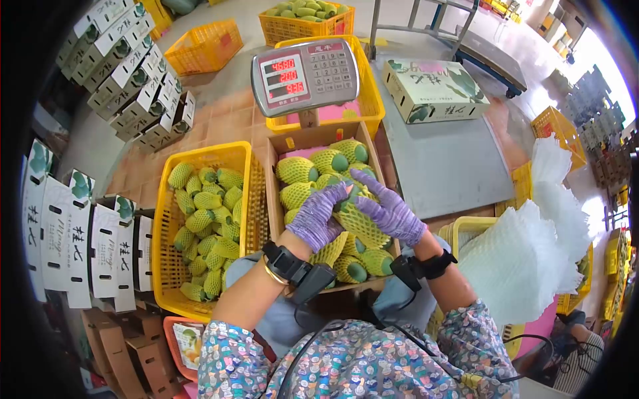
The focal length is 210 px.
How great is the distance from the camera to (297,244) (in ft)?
0.886

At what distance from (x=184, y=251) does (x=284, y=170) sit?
0.575m

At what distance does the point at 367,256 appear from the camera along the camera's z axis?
0.453m

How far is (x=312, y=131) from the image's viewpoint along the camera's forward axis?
0.558 m

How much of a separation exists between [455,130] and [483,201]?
1.063 feet

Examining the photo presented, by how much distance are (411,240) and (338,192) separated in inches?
5.08

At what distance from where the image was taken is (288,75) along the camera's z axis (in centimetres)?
39.6

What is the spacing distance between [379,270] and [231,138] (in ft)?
3.264

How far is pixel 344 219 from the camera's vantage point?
0.308 meters

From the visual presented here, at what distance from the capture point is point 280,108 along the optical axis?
0.418 meters

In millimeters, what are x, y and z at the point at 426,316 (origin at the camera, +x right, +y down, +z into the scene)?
(218, 273, 391)

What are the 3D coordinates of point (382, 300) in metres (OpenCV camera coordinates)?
(0.125, 0.255, 0.469)

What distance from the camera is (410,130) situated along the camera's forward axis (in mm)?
729

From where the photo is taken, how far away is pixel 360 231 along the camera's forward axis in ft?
1.038

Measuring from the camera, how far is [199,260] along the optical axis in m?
0.686

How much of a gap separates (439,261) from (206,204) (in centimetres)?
77.5

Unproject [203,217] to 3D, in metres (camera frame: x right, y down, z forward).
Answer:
(-0.501, 0.064, 0.670)

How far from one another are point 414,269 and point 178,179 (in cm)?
82.0
